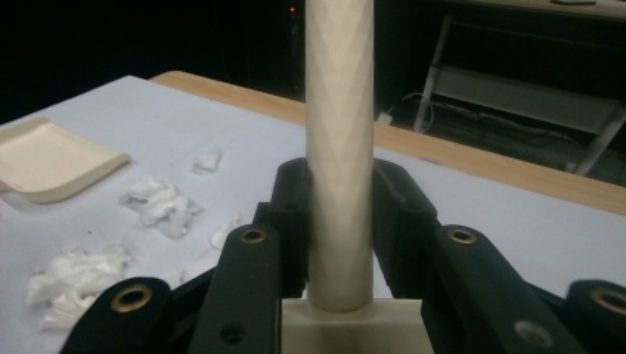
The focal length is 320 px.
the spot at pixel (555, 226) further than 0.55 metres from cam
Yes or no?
no
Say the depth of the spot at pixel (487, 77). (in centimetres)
Its depth is about 143.7 centimetres.
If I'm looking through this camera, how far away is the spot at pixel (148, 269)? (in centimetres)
I'd say 26.9 centimetres.
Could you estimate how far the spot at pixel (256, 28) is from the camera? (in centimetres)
Estimated at 151.9 centimetres.
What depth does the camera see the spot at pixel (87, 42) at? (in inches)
Looks like 41.1 inches.
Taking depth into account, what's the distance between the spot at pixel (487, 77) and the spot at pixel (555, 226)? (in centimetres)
Just about 134.3 centimetres.
